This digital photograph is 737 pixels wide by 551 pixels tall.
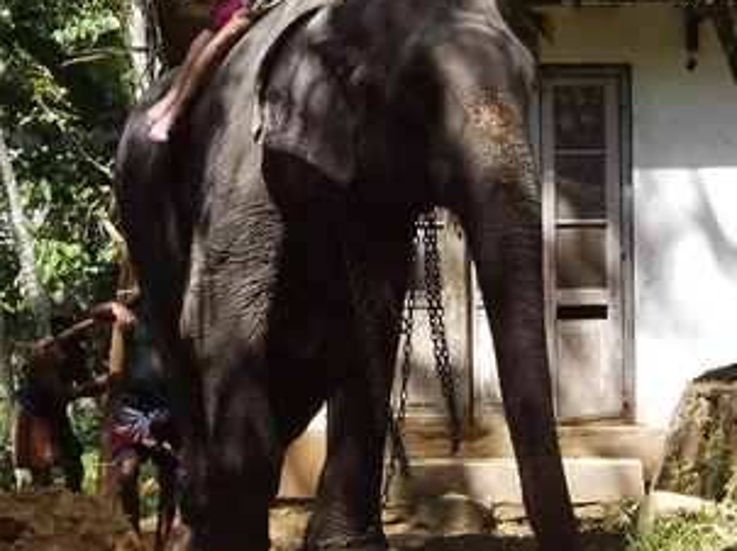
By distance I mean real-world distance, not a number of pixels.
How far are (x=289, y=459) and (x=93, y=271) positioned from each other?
24.7ft

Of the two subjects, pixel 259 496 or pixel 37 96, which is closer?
pixel 259 496

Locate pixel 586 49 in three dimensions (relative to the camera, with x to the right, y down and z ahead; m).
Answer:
(1.32, -1.36, 13.26)

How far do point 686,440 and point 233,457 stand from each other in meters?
2.21

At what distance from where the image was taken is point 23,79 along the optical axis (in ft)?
63.2

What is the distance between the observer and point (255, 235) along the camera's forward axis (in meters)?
9.05

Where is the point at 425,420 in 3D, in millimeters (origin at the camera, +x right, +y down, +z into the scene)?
(340, 861, 13154)

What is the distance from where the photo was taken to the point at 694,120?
43.7 feet

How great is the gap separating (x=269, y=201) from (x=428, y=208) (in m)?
0.65

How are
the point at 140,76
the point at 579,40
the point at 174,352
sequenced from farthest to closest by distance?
the point at 140,76 → the point at 579,40 → the point at 174,352

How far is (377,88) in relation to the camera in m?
8.62

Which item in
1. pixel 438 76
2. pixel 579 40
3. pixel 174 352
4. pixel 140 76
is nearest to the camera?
pixel 438 76

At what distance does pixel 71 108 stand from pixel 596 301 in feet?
23.9

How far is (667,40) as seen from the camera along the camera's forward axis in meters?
13.3

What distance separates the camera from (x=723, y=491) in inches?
379

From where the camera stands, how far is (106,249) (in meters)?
20.2

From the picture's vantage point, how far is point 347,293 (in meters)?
9.57

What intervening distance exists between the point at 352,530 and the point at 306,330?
0.91 meters

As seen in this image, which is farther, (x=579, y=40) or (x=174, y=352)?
(x=579, y=40)

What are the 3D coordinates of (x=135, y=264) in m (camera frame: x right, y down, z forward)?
(-1.13, -0.05, 10.68)

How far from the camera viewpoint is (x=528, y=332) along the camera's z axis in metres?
7.87

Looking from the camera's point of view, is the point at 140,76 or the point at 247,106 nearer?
the point at 247,106

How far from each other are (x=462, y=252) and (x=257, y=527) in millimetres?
4097
